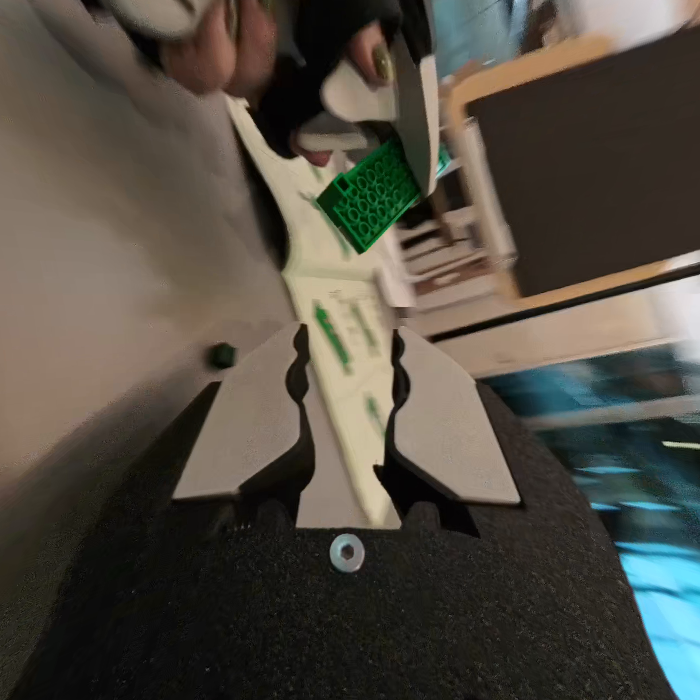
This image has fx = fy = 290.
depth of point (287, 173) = 24.2 centimeters
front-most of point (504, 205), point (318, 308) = point (318, 308)
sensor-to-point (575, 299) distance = 128.8 centimeters
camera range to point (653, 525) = 441.7 centimeters
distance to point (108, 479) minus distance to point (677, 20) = -259.0 centimeters
